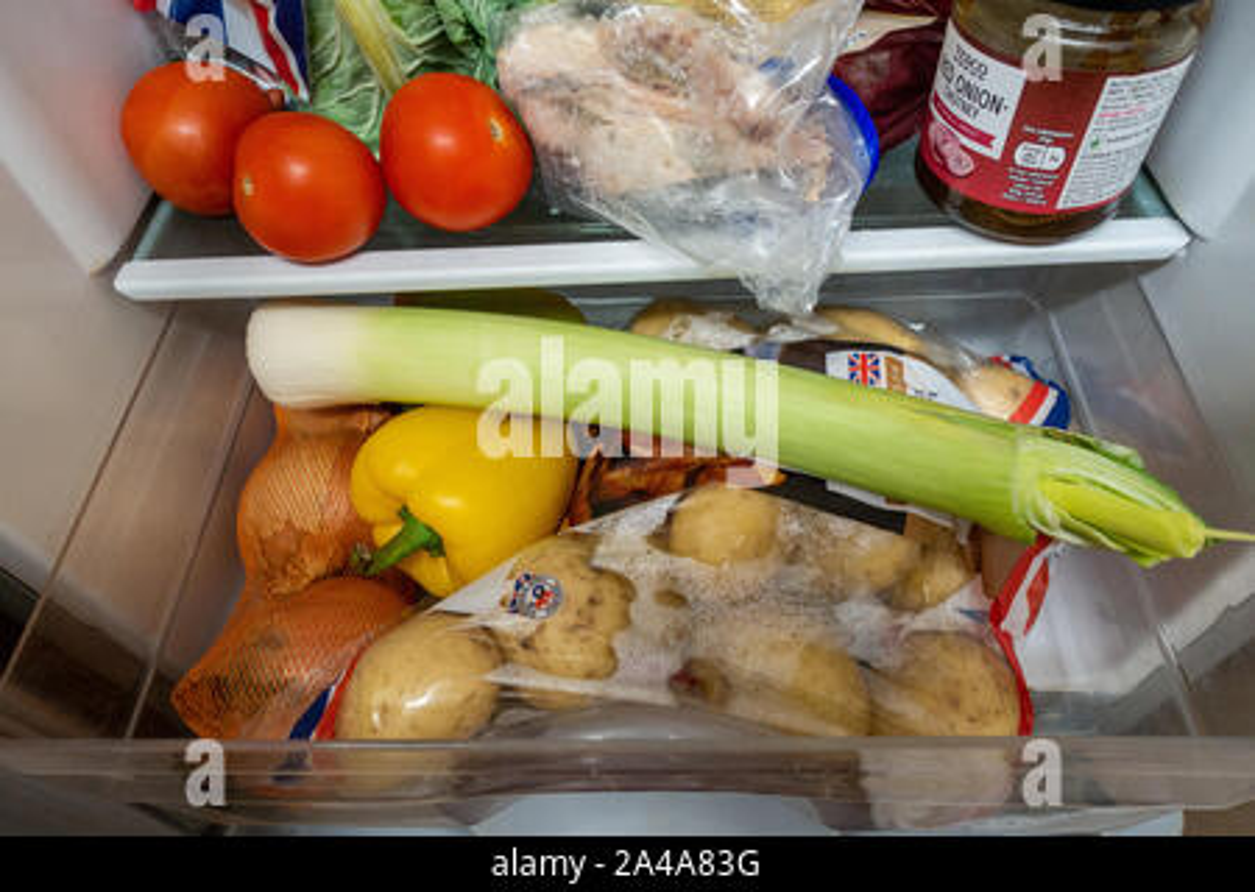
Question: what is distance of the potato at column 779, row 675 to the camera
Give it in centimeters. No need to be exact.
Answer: 41 centimeters

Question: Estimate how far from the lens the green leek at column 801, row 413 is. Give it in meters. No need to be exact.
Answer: 0.41 meters

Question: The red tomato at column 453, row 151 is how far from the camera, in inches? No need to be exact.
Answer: 16 inches

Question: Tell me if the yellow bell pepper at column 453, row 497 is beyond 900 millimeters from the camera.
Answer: no

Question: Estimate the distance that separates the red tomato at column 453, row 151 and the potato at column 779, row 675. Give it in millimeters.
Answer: 218 millimeters

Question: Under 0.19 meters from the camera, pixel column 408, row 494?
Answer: no

